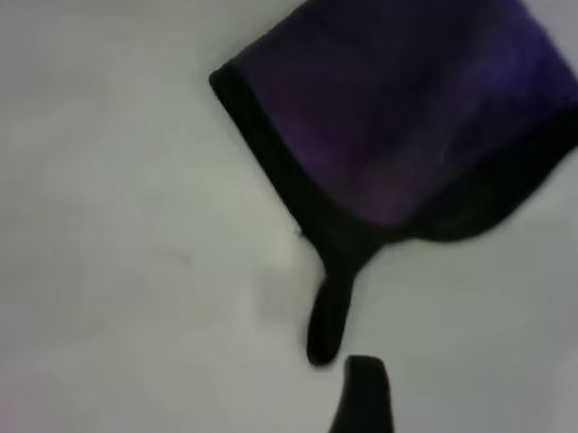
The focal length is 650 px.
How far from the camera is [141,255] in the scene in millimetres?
281

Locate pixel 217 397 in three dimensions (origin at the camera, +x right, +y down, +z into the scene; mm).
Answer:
(-31, 79, 283)

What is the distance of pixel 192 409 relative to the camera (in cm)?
28.3

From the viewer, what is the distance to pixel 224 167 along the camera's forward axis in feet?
0.92

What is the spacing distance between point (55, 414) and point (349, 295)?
13.8 cm

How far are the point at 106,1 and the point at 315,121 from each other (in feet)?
0.34

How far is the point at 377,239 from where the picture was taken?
0.905 feet

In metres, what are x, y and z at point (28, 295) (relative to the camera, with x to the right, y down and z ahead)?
(-0.112, 0.034, 0.281)

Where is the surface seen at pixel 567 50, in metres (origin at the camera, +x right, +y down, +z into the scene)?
(0.120, -0.071, 0.281)

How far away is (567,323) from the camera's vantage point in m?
0.28

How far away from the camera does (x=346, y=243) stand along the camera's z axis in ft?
0.91

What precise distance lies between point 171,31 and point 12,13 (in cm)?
6.8

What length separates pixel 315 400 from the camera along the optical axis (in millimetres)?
284

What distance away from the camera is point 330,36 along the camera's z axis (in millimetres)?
268

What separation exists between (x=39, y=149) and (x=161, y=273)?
7.4 centimetres

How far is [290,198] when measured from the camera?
27.7 centimetres

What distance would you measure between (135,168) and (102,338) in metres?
0.07
